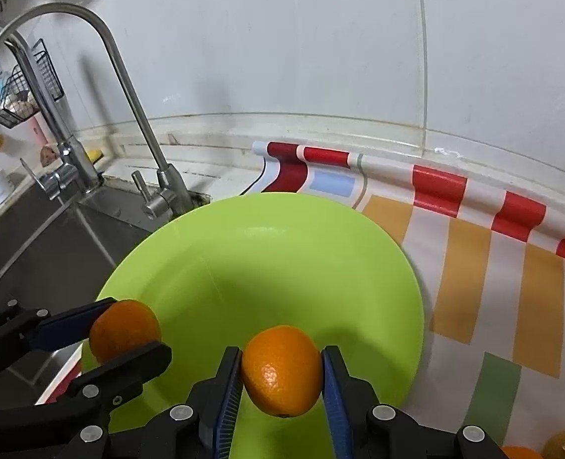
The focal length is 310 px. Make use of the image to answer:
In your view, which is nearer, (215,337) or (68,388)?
(68,388)

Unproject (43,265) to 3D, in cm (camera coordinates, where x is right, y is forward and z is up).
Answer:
(-34.1, 33.9, -3.8)

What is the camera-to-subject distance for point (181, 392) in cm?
15.2

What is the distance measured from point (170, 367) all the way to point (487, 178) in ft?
0.84

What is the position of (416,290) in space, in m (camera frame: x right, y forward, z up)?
(0.075, 0.158, -0.032)

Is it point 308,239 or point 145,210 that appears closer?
point 308,239

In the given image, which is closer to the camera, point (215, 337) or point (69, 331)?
point (69, 331)

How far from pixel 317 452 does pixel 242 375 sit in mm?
53

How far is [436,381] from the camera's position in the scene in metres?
0.13

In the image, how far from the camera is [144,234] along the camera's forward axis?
1.043 ft

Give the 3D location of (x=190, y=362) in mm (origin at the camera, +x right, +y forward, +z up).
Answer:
(-56, 167, -79)

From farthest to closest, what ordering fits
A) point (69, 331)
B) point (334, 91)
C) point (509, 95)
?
point (334, 91), point (509, 95), point (69, 331)

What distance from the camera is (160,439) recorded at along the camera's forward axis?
2.28 inches

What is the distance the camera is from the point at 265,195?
0.823 feet

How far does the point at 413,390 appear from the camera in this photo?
13.4 centimetres

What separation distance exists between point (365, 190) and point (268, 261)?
4.41 inches

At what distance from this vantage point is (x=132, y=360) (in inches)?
4.51

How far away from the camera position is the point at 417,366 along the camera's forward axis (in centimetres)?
12.6

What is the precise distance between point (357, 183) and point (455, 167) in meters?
0.09

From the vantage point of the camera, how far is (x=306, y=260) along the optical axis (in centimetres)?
20.8

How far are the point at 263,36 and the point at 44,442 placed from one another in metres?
0.31

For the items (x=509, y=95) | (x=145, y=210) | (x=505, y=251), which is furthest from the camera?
(x=145, y=210)

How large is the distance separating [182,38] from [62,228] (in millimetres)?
338
